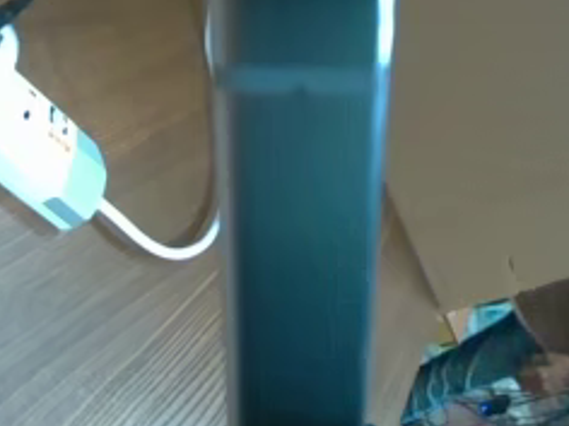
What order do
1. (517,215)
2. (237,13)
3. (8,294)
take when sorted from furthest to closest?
(517,215) → (8,294) → (237,13)

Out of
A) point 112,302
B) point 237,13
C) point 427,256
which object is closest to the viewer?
point 237,13

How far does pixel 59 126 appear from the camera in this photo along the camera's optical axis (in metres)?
0.499

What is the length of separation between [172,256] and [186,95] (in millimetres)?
165

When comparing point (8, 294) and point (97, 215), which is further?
point (97, 215)

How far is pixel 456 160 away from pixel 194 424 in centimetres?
51.9

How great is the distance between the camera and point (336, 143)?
0.167ft

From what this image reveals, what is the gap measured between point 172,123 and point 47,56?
5.13 inches

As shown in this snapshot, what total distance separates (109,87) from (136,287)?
0.503 ft

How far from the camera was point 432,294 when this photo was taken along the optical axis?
102.9 centimetres

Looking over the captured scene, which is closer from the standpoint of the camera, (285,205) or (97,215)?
(285,205)

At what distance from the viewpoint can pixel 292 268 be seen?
0.054 metres

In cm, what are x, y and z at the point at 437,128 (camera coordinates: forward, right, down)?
(94.0, 18.5, -10.2)

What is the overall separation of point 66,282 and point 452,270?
0.626 metres

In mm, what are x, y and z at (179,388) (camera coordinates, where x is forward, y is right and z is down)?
(563, -75, 125)

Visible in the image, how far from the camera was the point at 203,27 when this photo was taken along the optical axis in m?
0.731

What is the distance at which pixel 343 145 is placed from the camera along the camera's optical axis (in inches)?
2.00

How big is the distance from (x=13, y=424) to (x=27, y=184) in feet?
0.457

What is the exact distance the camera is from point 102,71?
589 mm

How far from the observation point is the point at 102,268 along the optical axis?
531 millimetres

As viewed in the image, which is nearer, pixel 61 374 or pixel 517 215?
pixel 61 374

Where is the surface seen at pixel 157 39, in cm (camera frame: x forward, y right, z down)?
(66.5, -10.8, -14.8)

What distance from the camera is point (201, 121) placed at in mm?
682
